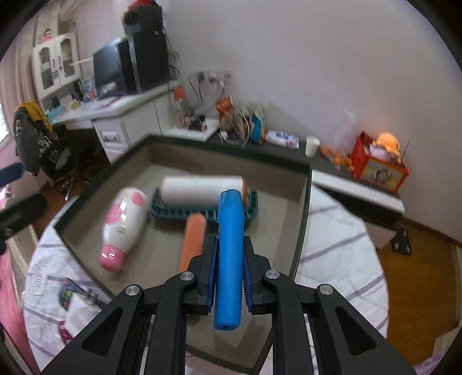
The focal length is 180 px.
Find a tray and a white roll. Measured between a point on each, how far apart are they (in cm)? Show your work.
Tray: pixel (302, 230), depth: about 15.1 cm
White roll: pixel (201, 189), depth: about 20.1 cm
Gap in the image plane: about 10.5 cm
Depth gap = 20.1 - 15.1 = 5.0 cm
Total distance = sqrt(gap in the image plane^2 + depth gap^2) = sqrt(10.5^2 + 5.0^2) = 11.6 cm
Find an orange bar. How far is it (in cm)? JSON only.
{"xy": [191, 242], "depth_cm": 17.2}
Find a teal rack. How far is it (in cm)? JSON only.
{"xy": [251, 215], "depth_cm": 19.6}
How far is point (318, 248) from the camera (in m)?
0.185
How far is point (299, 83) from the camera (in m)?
0.730
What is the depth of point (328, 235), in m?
0.195
